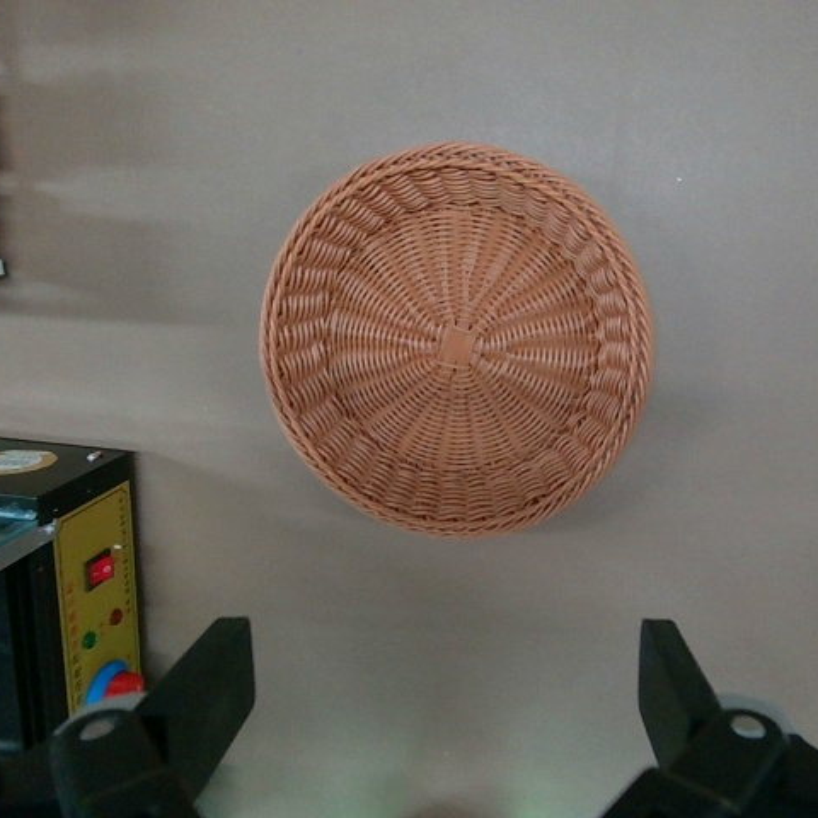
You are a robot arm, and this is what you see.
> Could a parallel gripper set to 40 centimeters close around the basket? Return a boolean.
true
